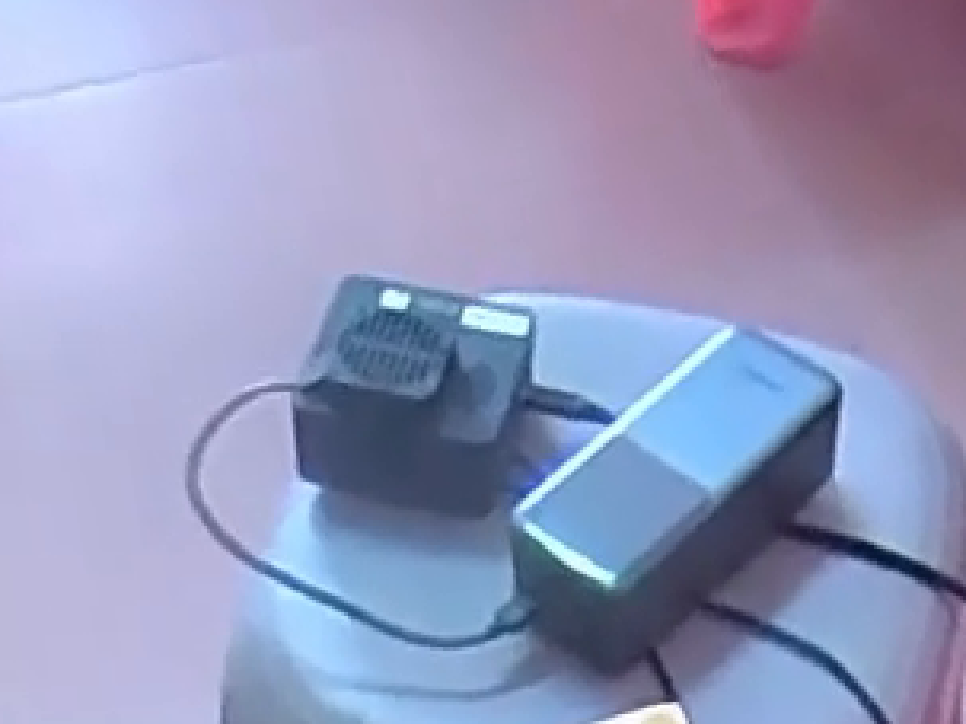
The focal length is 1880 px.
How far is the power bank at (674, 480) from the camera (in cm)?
68.5
